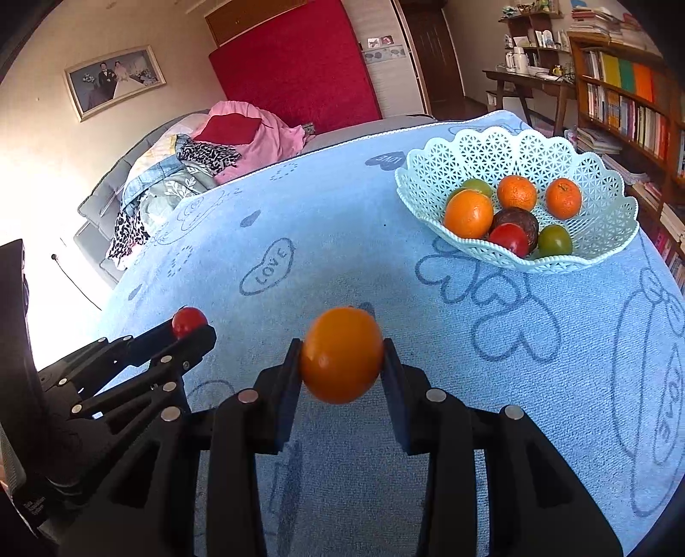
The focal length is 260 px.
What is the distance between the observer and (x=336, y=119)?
262.9cm

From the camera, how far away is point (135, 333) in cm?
26.8

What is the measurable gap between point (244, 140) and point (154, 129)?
1.134 metres

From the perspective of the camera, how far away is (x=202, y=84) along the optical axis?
214.8 centimetres

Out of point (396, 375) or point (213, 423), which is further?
point (396, 375)

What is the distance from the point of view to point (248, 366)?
194 millimetres

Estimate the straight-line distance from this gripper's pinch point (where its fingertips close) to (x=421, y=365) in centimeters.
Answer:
5.8

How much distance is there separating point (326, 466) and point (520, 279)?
182 millimetres

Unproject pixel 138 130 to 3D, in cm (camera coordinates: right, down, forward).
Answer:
(-172.3, -129.3, 147.3)

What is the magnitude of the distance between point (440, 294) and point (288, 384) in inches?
5.26

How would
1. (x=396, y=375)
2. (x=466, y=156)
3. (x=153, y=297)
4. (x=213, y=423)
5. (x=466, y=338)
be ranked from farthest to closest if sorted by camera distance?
1. (x=153, y=297)
2. (x=466, y=156)
3. (x=466, y=338)
4. (x=396, y=375)
5. (x=213, y=423)

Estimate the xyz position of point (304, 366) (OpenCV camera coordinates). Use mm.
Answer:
(-15, 36, 105)

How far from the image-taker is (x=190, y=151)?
46.44 inches

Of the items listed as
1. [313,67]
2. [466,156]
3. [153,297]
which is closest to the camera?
[466,156]

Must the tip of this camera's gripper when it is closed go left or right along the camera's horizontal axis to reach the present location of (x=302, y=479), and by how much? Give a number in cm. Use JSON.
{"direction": "left", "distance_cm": 2.4}

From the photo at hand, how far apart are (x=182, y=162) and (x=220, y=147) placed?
1.094 ft

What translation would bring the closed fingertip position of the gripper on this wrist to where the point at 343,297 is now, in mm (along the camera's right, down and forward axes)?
(3, -23, 82)

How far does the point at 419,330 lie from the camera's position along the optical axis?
0.170 meters

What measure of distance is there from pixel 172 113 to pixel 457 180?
9.320ft

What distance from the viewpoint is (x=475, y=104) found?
10.489 feet

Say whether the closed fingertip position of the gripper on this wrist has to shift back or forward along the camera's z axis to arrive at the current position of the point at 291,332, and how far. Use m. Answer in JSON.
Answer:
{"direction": "forward", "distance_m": 0.075}

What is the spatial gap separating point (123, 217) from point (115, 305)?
4.378 feet

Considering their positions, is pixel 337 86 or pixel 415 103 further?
pixel 415 103

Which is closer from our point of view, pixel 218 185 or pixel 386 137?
pixel 386 137

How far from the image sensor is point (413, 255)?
0.713ft

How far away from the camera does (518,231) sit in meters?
0.141

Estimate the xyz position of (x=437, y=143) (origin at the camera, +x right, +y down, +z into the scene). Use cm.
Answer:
(10.4, -14.6, 23.8)
